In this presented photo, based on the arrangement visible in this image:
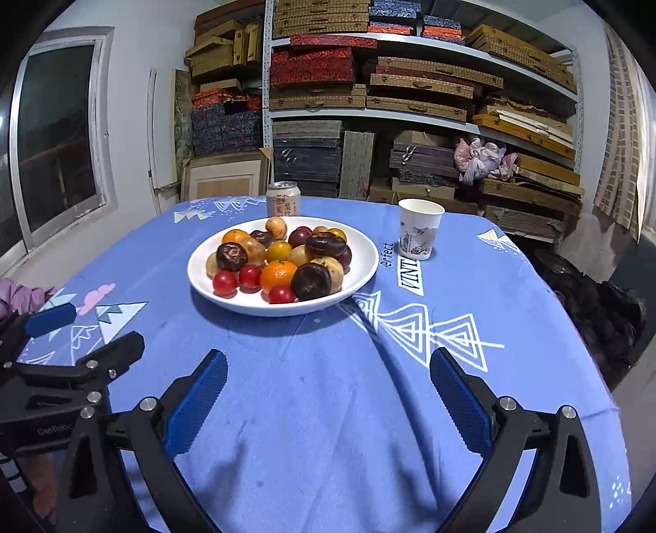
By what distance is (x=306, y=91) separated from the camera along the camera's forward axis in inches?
41.87

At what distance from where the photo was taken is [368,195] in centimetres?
135.4

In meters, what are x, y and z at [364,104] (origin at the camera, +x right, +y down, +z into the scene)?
(0.180, -0.902, 1.061)

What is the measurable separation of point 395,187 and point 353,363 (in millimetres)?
1237

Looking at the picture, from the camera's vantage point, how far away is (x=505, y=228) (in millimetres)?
1122

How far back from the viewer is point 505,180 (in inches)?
39.41

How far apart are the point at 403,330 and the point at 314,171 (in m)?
1.288

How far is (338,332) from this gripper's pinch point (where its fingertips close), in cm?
13.1

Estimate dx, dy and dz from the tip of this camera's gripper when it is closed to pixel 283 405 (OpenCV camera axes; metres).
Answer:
(-0.039, 0.066, 0.057)

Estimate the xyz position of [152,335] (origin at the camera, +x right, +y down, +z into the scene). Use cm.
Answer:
(-20.6, 6.5, 23.6)

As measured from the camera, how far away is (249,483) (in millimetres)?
127

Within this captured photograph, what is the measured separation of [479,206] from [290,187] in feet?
3.951

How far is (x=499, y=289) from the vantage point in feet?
1.042

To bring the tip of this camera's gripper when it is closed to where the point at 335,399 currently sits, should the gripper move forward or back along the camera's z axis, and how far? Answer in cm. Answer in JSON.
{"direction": "forward", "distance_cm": 6.3}

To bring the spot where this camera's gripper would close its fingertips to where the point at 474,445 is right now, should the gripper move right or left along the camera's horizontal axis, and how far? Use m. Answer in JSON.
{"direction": "right", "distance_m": 0.046}

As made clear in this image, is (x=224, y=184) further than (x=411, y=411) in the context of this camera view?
Yes

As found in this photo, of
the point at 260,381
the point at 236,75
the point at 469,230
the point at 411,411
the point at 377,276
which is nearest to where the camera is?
the point at 411,411

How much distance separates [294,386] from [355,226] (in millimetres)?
362

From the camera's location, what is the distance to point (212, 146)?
1392 mm

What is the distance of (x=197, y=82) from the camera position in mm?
1175

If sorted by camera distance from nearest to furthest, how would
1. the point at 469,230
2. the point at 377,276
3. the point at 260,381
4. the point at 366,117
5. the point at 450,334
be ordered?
the point at 260,381
the point at 450,334
the point at 377,276
the point at 469,230
the point at 366,117

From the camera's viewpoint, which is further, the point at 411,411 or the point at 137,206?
the point at 137,206

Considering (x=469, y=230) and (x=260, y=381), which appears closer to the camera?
(x=260, y=381)

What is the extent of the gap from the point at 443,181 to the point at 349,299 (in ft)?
3.925

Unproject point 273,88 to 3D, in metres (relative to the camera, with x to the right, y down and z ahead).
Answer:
(-0.313, -1.065, 1.082)

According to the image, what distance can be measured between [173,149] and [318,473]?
5.960 feet

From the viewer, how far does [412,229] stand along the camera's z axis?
36.4 centimetres
